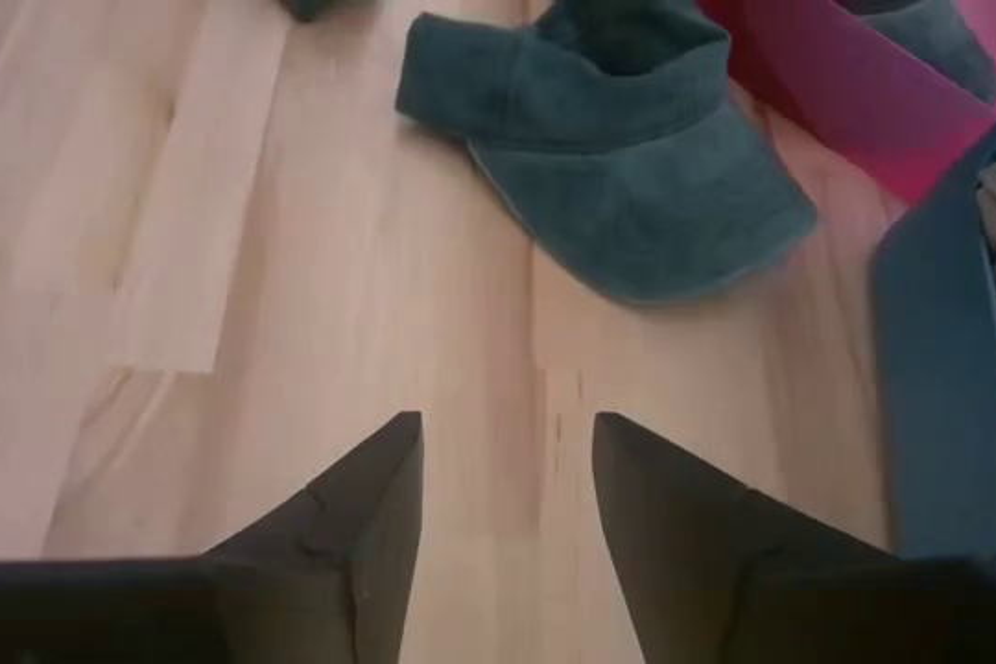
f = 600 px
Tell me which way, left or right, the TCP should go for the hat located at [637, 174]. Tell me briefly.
Compared with the jaws, the hat located at [637, 174] is off to the right.
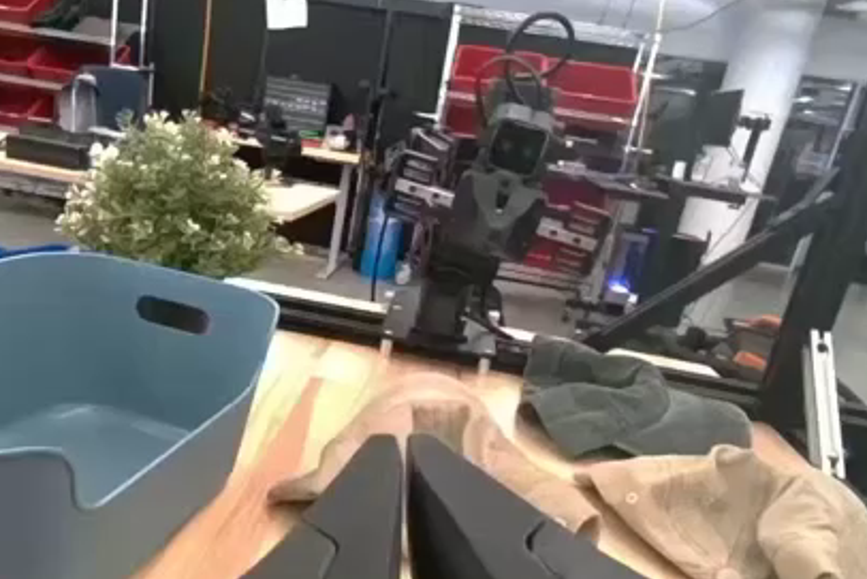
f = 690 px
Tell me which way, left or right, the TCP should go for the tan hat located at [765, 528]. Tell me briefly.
Compared with the jaws, the tan hat located at [765, 528] is off to the right.
